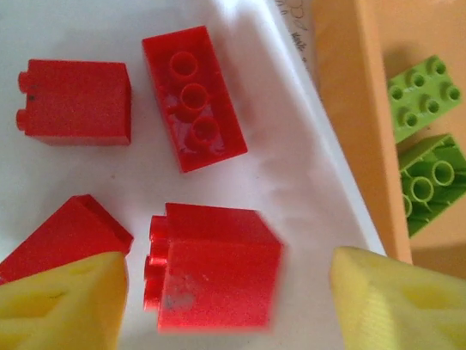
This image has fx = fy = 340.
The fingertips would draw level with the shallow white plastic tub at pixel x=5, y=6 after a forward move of 10cm.
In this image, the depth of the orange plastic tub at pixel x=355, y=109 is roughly 14cm.
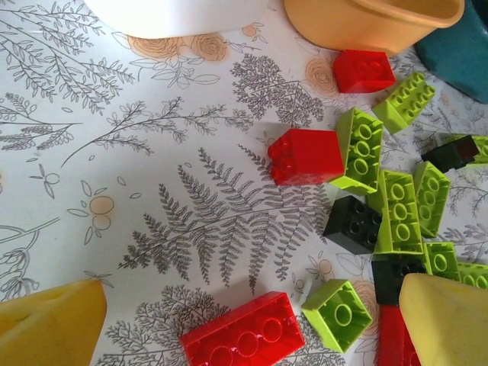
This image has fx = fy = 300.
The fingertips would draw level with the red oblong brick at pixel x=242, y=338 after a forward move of 4cm.
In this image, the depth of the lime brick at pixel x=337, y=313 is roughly 19cm.
